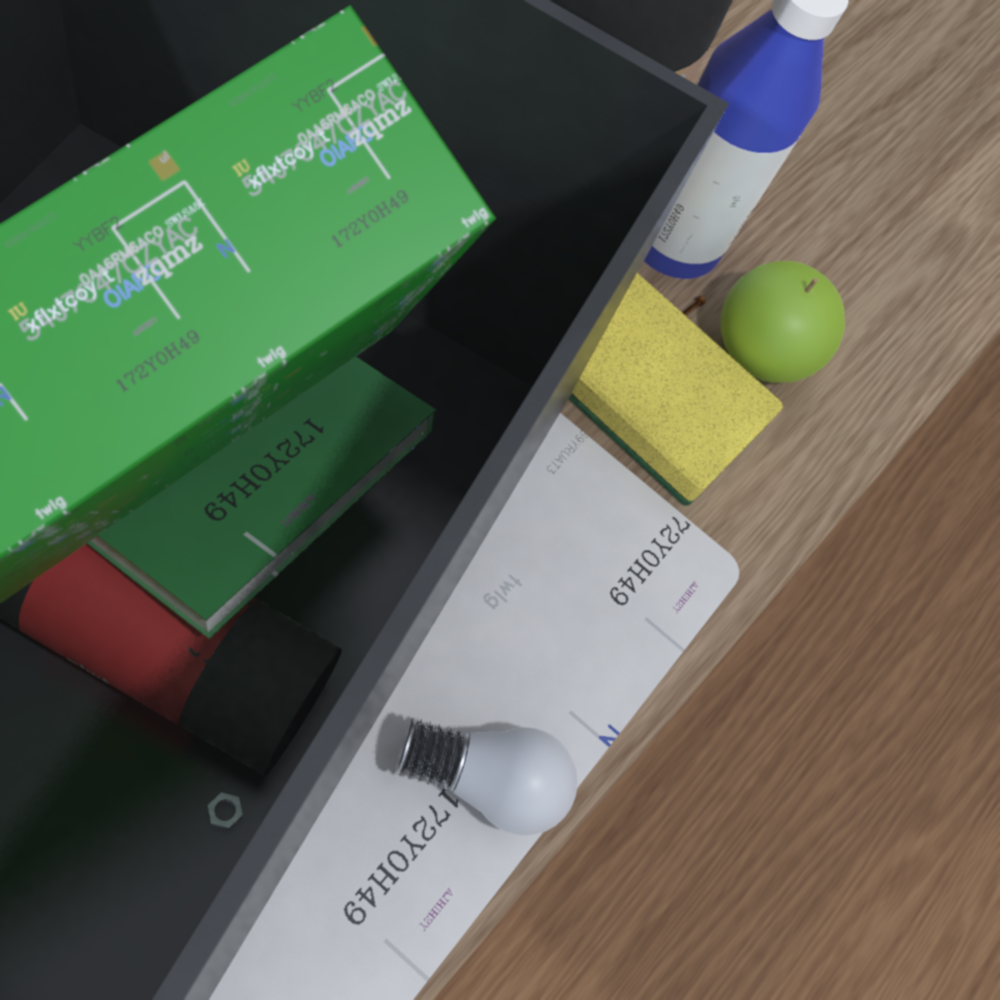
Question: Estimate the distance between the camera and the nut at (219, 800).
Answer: About 48 centimeters

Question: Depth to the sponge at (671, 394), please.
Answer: About 60 centimeters

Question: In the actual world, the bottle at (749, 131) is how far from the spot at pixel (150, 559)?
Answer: About 34 centimeters

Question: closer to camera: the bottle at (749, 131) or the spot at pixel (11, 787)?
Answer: The spot at pixel (11, 787)

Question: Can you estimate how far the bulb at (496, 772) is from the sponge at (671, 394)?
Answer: About 22 centimeters

